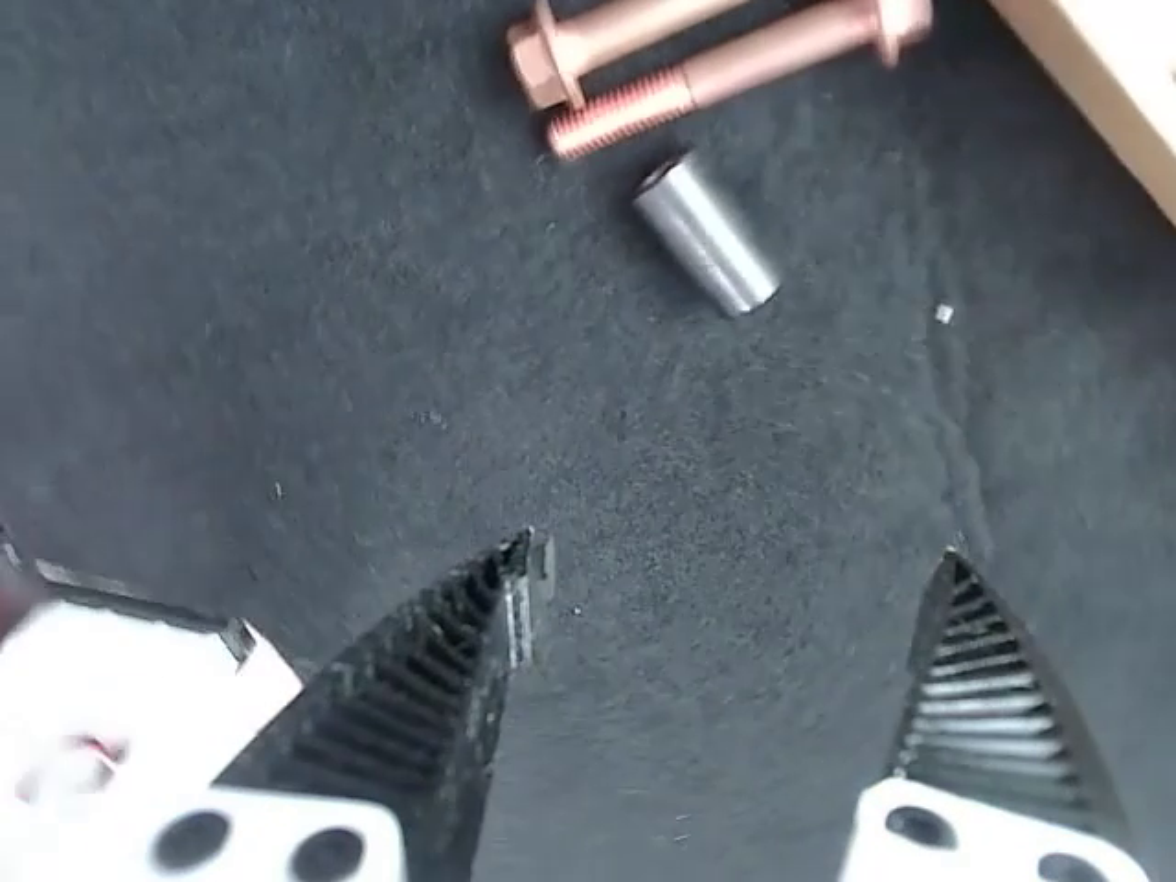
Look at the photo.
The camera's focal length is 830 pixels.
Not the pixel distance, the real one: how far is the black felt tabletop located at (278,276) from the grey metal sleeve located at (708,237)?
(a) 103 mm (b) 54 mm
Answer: (a) 103 mm
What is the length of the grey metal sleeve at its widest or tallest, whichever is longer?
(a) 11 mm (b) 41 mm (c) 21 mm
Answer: (b) 41 mm
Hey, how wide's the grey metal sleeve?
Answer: 17 mm.
